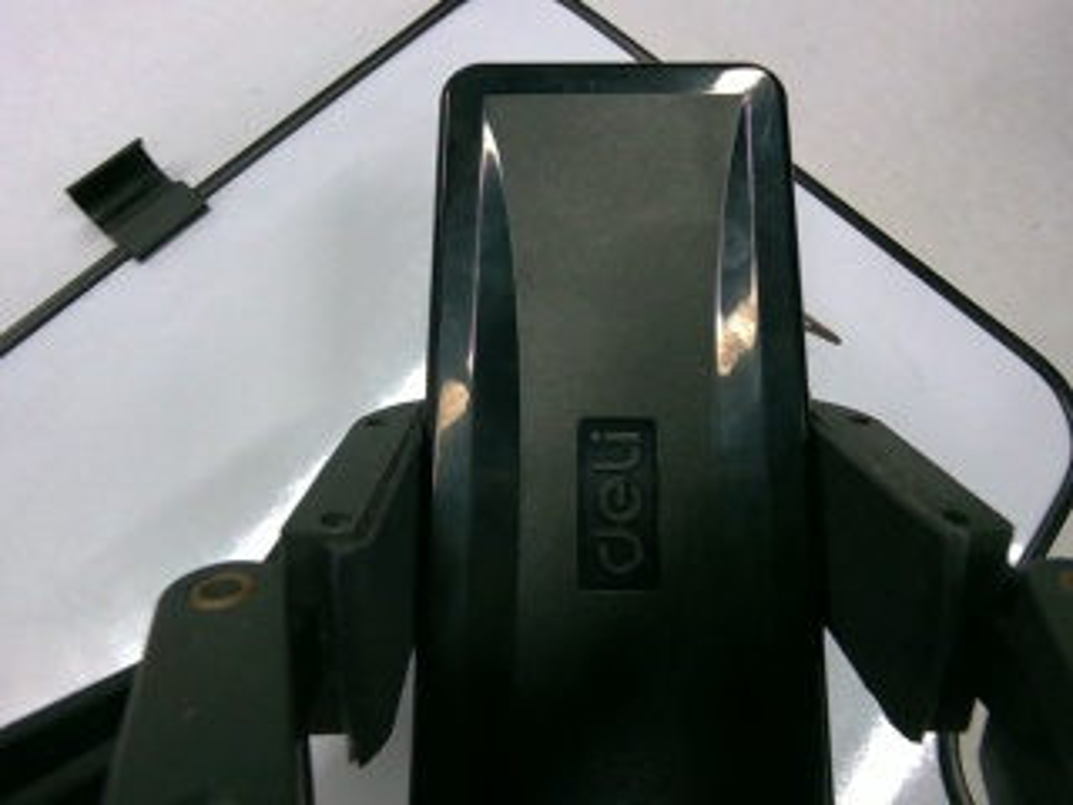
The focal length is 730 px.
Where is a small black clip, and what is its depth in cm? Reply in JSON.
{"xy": [142, 206], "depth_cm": 13.6}
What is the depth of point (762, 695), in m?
0.076
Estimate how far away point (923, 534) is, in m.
0.064
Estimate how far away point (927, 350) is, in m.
0.146
